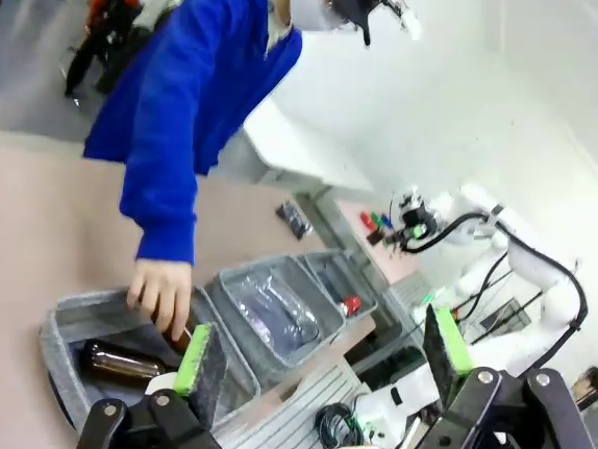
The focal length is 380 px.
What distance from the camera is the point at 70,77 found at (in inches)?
76.06

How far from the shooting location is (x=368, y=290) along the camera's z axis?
117.4 cm

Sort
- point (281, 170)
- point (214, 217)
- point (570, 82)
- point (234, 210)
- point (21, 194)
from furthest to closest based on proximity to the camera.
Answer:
point (570, 82), point (281, 170), point (234, 210), point (214, 217), point (21, 194)

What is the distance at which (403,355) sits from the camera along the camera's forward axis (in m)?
2.25

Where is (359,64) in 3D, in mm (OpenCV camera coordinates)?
(470, -1252, 2745)

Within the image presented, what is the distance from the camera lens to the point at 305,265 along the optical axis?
3.164 feet

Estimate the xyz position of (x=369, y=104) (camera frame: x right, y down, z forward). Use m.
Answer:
(0.651, -1.118, 3.365)

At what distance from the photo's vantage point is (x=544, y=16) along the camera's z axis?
1.98 m

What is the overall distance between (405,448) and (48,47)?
2959mm

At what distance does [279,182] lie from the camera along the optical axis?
1.70 m

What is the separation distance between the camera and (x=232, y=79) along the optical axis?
80.5 centimetres

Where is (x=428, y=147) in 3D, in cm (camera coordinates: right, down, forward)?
(126.1, -75.3, 348.7)

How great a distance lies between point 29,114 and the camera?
1605mm

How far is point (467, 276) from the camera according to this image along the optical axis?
1.99 m

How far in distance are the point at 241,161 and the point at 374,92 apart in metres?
2.07

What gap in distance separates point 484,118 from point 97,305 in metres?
3.56

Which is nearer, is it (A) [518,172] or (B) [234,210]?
(B) [234,210]

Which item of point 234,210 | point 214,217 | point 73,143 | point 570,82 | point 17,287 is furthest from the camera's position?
point 570,82

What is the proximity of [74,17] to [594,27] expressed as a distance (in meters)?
3.83

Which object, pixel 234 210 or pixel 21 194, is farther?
pixel 234 210

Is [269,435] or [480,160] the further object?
[480,160]

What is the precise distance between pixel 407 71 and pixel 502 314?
7.271ft

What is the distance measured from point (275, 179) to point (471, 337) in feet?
6.29
